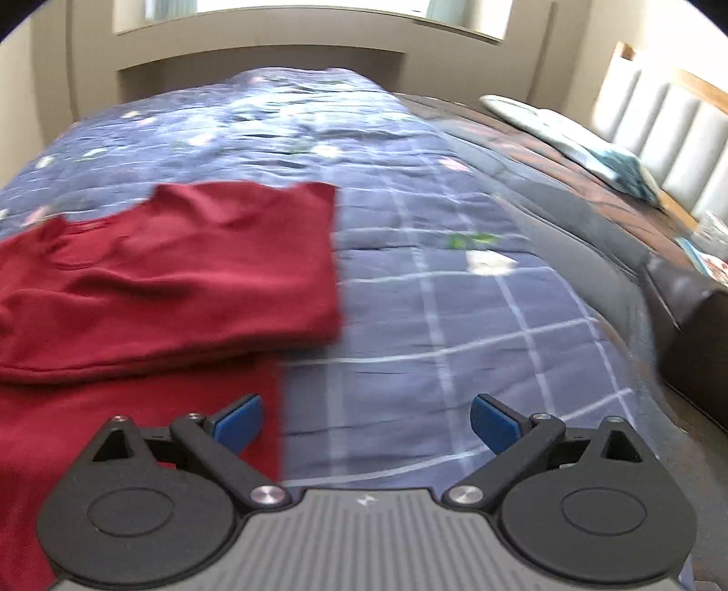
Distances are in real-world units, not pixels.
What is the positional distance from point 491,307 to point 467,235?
0.096 m

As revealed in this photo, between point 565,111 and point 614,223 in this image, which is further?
point 565,111

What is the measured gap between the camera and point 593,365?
20.6 centimetres

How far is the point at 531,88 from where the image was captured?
1375mm

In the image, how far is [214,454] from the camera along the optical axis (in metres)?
0.068

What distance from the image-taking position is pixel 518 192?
19.75 inches

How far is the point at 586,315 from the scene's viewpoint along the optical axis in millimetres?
238

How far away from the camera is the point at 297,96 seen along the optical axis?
26.21 inches

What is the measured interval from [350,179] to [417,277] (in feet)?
0.558

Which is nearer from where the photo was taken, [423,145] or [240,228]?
[240,228]

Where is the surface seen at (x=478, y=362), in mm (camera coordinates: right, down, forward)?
(71, 31, 206)

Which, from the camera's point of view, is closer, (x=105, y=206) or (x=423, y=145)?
(x=105, y=206)

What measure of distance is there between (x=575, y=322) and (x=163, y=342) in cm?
29.1

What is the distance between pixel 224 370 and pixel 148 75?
1.895 meters

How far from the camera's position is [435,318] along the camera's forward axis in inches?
8.94

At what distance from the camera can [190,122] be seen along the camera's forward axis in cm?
55.2

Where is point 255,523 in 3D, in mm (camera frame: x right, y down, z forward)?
(-19, 36, 47)

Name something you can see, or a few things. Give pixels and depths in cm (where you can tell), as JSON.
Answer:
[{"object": "padded headboard", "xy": [660, 137]}, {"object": "pillow", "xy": [569, 137], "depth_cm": 78.7}, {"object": "sweater", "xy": [182, 273], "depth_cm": 19.9}, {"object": "bare quilt", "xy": [455, 318], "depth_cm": 22.9}]
